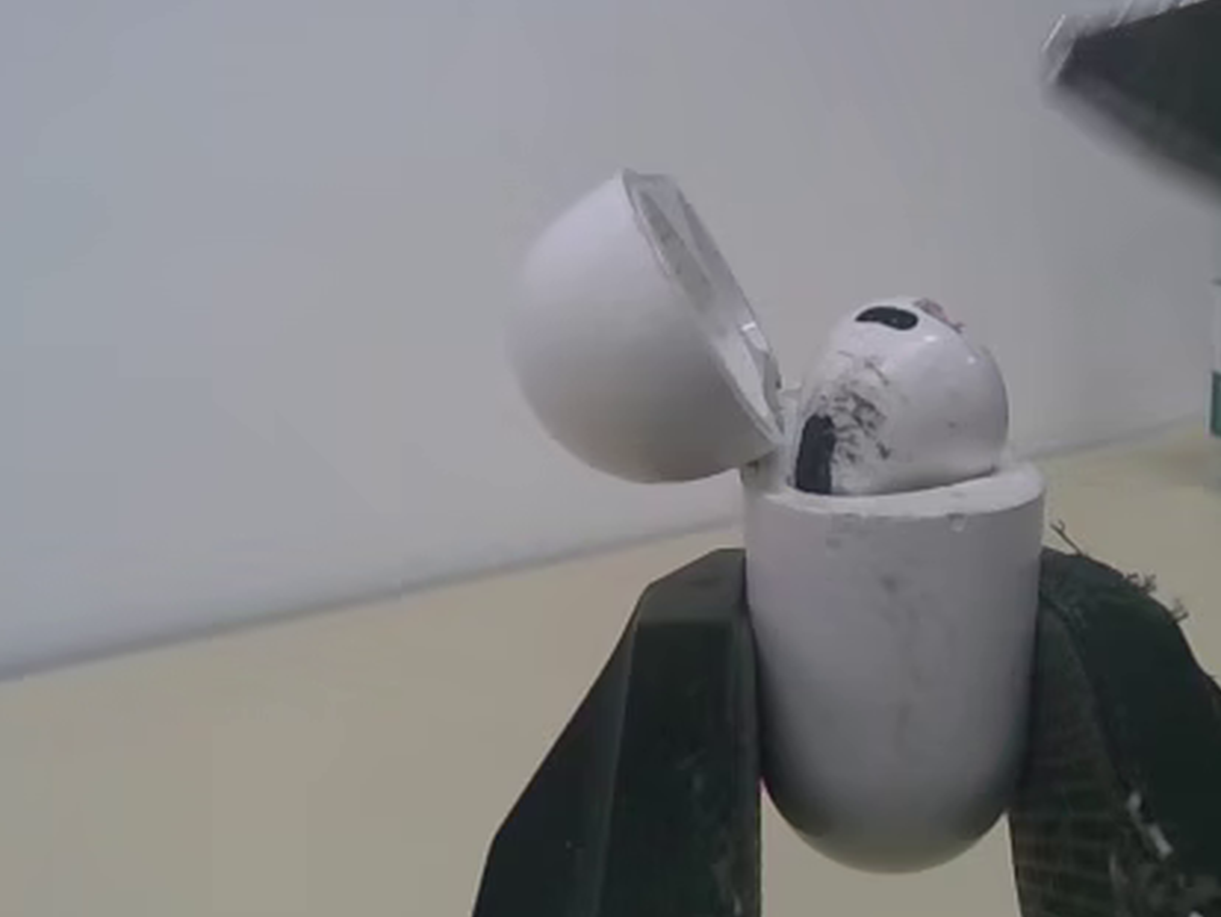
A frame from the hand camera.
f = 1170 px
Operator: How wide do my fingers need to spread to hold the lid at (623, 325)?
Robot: roughly 1.6cm
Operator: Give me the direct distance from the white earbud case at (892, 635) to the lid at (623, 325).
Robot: About 2.6cm.
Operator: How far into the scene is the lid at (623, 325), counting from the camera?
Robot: Approximately 7.2cm.
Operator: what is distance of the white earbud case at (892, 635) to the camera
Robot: I'd say 7.4cm.
